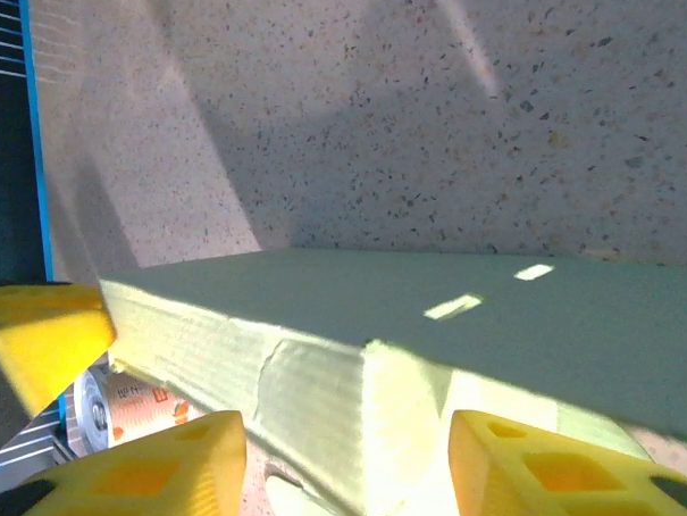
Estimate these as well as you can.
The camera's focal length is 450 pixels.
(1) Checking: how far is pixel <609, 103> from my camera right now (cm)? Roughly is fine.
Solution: 14 centimetres
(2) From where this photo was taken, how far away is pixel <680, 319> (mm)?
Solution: 88 millimetres
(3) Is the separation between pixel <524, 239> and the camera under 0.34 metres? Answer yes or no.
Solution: Yes
